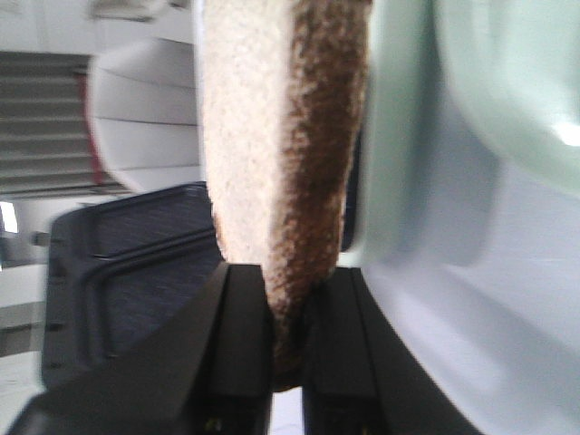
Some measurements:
**distance camera the point at (261, 370)
Use a full sentence.**
The camera is separated from the point at (261, 370) by 7.8 cm.

**Which has the larger depth value, the point at (365, 182) or the point at (387, 350)? Use a full sentence.**
Measured from the camera, the farther of the point at (365, 182) and the point at (387, 350) is the point at (365, 182).

**Under 300 cm from the camera, the point at (169, 167)? (yes/no)**
yes

**What is the distance between the camera and the point at (457, 124)? Use a full sentence.**
In camera coordinates, the point at (457, 124) has a depth of 26.4 cm.

**need distance the point at (261, 370) to the point at (457, 124)
Use a full sentence.**
In the real scene, the point at (261, 370) and the point at (457, 124) are separated by 22.4 cm, point to point.

**How far is the point at (350, 314) from where the picture was taken? Use a full sentence.**
In this image, the depth of the point at (350, 314) is roughly 9.1 cm.

